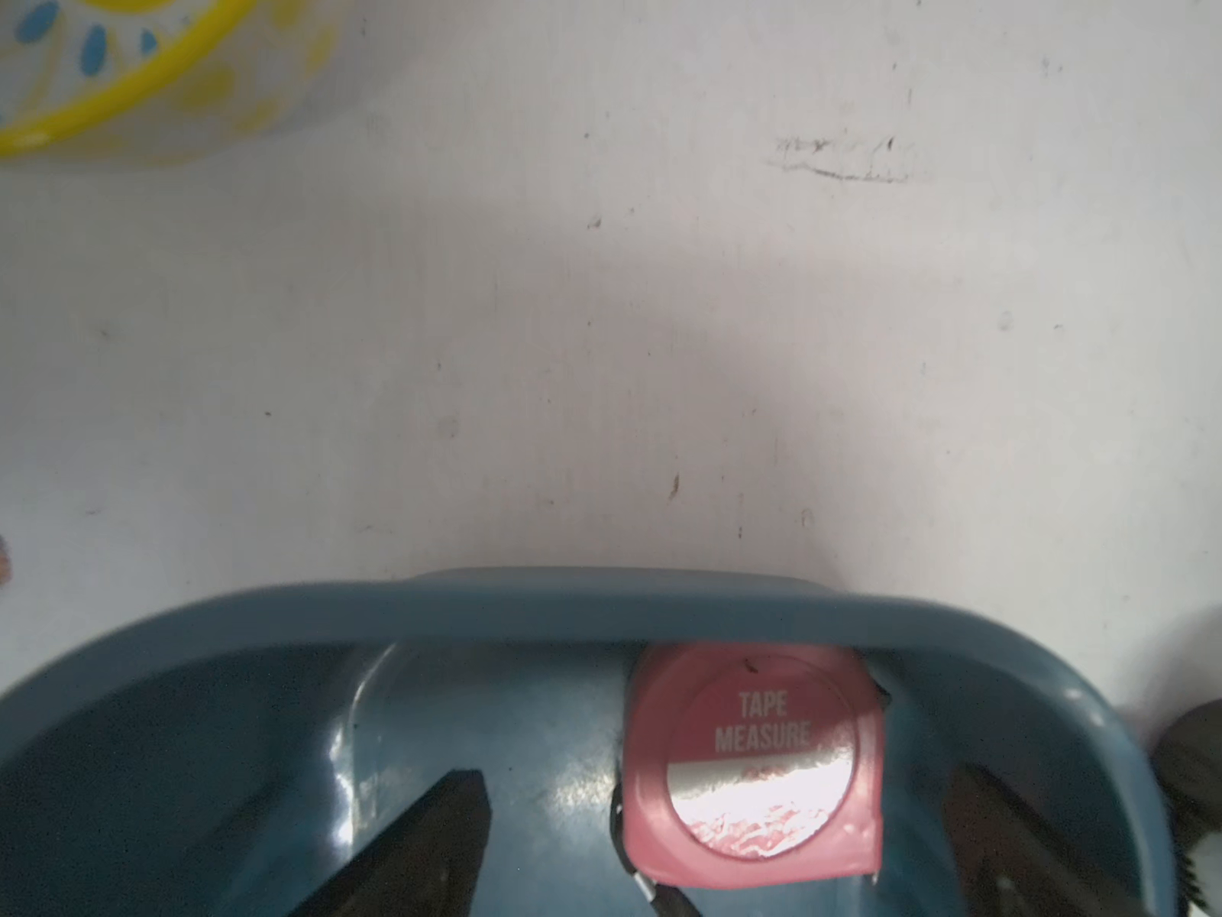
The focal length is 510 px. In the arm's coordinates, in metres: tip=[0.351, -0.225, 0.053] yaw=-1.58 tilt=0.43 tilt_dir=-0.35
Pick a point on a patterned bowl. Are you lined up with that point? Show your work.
Patterned bowl: at (72, 70)
Where the gripper would land: (681, 764)
Error right in the picture ≈ -0.104 m
Error up in the picture ≈ 0.119 m
Picture right, in the arm's axes = (cos(yaw), sin(yaw)) = (cos(-1.58), sin(-1.58)) = (-0.009, -1.000)
Picture up, in the arm's axes = (-sin(yaw), cos(yaw)) = (1.000, -0.009)
Move = error right × picture right + error up × picture up = -0.104 × (-0.009, -1.000) + 0.119 × (1.000, -0.009) = (0.120, 0.103) m
Target = tip + move = (0.351, -0.225) + (0.120, 0.103) = (0.471, -0.122) m
Distance to move = √(0.120² + 0.103²) = 0.158 m
Lined up (within 0.02 m)? 0.158 ≥ 0.02, so no
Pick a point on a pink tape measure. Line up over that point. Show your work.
Pink tape measure: at (756, 754)
Where the gripper would land: (681, 764)
Error right in the picture ≈ 0.015 m
Error up in the picture ≈ 0.001 m
Picture right, in the arm's axes = (cos(yaw), sin(yaw)) = (cos(-1.58), sin(-1.58)) = (-0.009, -1.000)
Picture up, in the arm's axes = (-sin(yaw), cos(yaw)) = (1.000, -0.009)
Move = error right × picture right + error up × picture up = 0.015 × (-0.009, -1.000) + 0.001 × (1.000, -0.009) = (0.001, -0.015) m
Target = tip + move = (0.351, -0.225) + (0.001, -0.015) = (0.352, -0.240) m
Distance to move = √(0.001² + (-0.015)²) = 0.015 m
Lined up already (within 0.02 m)? 0.015 < 0.02, so yes
